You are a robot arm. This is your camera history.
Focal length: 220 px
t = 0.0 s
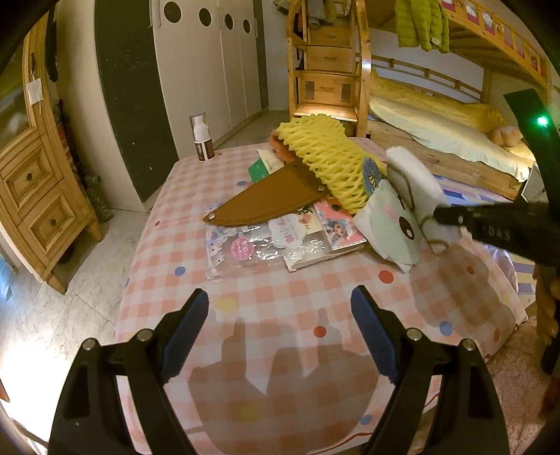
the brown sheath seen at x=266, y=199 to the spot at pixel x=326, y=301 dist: 10.5cm
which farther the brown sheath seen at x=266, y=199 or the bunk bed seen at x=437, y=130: the bunk bed
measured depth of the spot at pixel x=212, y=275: 19.2cm
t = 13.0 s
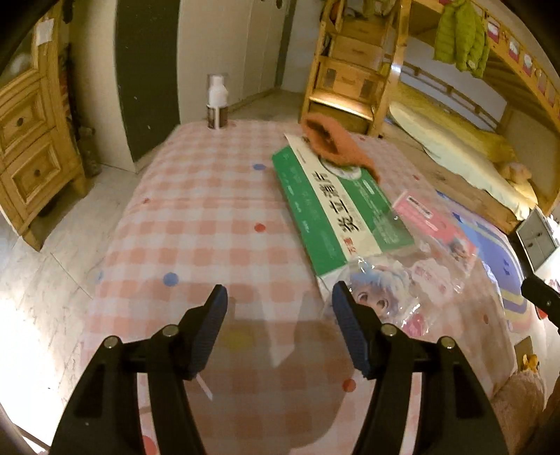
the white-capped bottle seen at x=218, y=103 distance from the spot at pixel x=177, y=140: 8.3cm
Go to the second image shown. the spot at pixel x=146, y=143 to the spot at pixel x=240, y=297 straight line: 107.3cm
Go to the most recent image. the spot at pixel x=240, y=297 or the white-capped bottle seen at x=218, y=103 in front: the spot at pixel x=240, y=297
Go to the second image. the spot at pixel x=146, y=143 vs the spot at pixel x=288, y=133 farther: the spot at pixel x=146, y=143
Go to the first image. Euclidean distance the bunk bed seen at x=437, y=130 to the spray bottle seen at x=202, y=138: 136.0cm
